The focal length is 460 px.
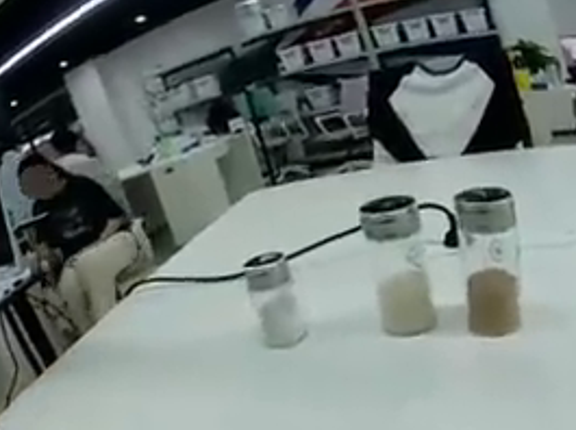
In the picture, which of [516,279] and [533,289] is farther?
[533,289]

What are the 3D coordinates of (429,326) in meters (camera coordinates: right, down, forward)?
(0.139, 0.101, 0.419)

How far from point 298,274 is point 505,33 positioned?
4886 millimetres

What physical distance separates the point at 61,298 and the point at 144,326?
1.60 m

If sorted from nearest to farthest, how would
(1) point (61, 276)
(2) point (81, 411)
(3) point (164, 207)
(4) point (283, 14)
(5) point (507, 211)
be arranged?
(5) point (507, 211) → (2) point (81, 411) → (1) point (61, 276) → (3) point (164, 207) → (4) point (283, 14)

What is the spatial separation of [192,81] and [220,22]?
842 mm

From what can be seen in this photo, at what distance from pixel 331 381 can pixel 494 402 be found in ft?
0.48

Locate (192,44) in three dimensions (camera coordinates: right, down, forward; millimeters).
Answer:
(-1100, -2208, 5426)

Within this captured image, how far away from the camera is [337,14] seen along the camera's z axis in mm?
4905

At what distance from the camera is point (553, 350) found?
33.6 cm

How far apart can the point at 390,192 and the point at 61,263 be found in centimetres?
178.7

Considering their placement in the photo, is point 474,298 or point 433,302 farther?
point 433,302

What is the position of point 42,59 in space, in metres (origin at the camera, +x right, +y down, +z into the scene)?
(-3.084, -2.269, 5.239)

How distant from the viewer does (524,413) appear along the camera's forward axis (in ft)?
0.91

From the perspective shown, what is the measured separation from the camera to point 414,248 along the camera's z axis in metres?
0.40

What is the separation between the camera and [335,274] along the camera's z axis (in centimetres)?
60.4

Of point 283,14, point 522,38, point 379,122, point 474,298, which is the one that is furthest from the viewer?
point 283,14

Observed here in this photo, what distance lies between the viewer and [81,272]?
1.93 m

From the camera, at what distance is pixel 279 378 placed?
0.40 m

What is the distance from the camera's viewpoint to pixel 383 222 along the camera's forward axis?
398 millimetres

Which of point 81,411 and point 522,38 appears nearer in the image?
point 81,411

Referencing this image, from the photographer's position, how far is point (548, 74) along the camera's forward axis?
2.72 meters

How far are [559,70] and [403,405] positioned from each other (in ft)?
10.55
